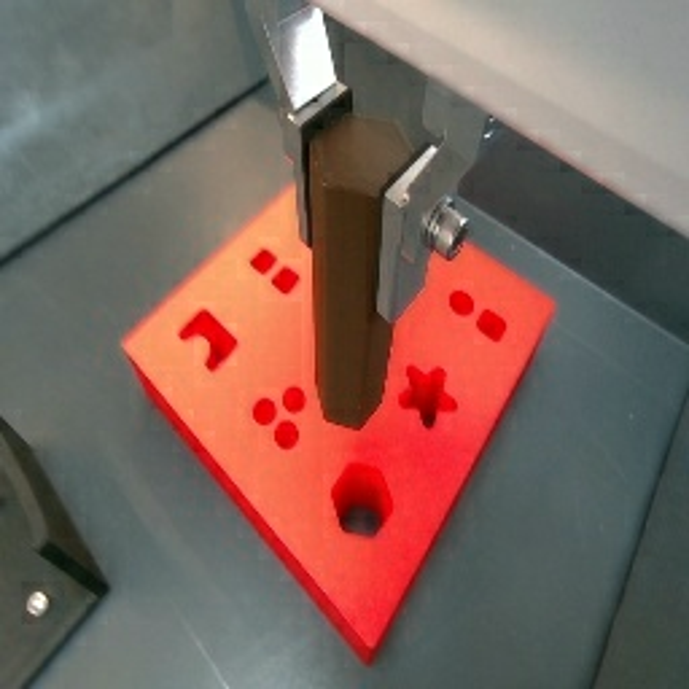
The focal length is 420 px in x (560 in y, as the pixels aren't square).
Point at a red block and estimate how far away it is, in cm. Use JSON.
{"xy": [227, 356], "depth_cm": 31.1}
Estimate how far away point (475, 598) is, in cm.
26.6
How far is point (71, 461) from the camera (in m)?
0.312
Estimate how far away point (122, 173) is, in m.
0.464
